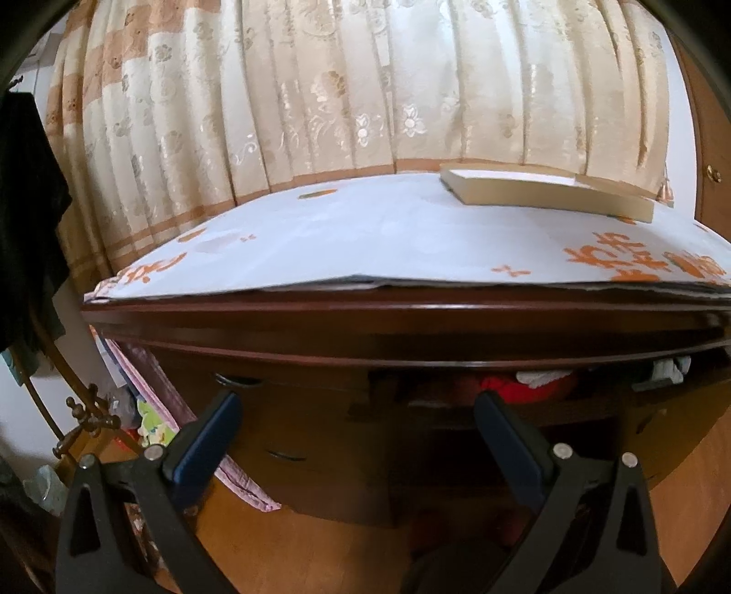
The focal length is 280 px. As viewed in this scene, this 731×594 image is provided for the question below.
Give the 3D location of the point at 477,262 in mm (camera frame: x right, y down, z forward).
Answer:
(66, -27, 140)

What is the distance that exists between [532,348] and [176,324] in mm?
232

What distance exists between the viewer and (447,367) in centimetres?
15.1

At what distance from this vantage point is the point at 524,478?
0.198 feet

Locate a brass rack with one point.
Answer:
(87, 416)

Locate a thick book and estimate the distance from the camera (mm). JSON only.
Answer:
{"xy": [548, 192], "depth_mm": 240}

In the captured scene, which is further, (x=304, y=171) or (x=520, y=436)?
(x=304, y=171)

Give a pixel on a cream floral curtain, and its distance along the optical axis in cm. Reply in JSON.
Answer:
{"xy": [343, 92], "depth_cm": 50.5}

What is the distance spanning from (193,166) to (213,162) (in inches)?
3.14

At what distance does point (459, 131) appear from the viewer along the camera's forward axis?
51.7cm

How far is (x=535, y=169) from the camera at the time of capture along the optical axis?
431 mm

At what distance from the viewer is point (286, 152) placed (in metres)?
0.616

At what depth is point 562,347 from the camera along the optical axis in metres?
0.123

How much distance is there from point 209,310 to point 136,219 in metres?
0.987

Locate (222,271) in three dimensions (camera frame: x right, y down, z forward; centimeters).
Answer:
(-9.8, -3.0, 18.5)

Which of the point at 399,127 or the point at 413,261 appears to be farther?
the point at 399,127

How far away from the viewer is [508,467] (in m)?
0.072

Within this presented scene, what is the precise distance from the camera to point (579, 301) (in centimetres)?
10.7

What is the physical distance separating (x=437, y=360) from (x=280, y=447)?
0.990 feet

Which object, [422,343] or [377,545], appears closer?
[422,343]

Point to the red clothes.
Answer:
[526,389]
